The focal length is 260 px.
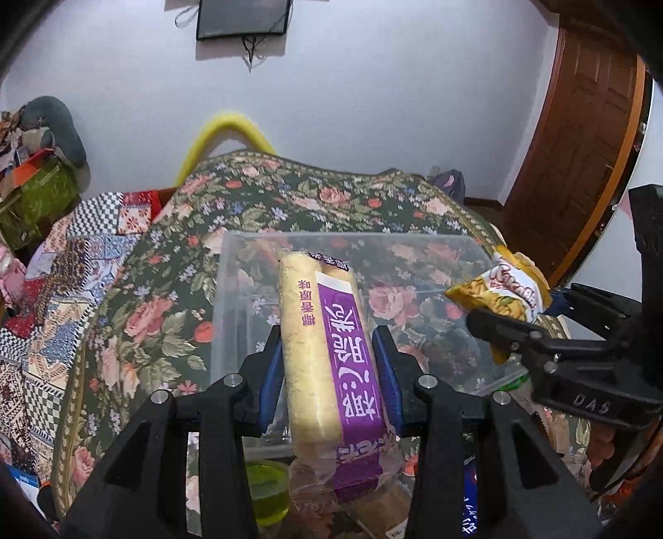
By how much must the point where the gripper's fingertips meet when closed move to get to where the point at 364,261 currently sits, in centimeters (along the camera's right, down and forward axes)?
(3.1, -4.0, 10.9)

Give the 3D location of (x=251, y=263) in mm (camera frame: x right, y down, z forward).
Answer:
(-68, -3, 208)

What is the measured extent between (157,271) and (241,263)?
16.0 centimetres

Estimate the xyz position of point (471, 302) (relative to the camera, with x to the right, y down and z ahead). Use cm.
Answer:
(8.8, 2.2, 14.3)

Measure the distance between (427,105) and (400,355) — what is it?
154.3 centimetres

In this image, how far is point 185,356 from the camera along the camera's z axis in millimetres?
181

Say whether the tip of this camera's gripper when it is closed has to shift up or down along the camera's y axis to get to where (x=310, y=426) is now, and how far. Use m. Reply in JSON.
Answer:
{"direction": "down", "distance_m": 0.019}

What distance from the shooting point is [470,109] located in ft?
4.009

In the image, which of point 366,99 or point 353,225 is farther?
point 366,99

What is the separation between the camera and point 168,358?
0.573 ft

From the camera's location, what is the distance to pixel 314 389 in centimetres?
8.2

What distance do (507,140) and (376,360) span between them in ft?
7.052

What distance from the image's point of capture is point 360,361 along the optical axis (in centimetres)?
9.7

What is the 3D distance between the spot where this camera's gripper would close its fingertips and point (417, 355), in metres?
0.130

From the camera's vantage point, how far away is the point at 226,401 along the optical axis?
66 millimetres

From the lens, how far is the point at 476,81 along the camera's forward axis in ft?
3.522

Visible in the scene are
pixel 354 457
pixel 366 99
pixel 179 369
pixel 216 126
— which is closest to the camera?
pixel 354 457

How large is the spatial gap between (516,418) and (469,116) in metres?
1.791

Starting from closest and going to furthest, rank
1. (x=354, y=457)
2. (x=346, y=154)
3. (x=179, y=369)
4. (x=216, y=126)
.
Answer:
(x=354, y=457) < (x=179, y=369) < (x=216, y=126) < (x=346, y=154)

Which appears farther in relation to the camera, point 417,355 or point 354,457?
point 417,355

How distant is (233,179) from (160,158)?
1.019m

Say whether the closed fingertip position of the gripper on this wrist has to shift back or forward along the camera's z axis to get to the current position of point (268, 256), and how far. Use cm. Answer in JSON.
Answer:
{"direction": "forward", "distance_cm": 7.7}

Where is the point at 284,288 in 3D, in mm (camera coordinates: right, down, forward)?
(-22, 9, 113)

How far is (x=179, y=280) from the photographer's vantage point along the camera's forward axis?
0.790ft

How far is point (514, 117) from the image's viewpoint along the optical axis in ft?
4.230

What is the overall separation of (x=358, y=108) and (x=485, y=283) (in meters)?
1.291

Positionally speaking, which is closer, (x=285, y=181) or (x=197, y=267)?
(x=197, y=267)
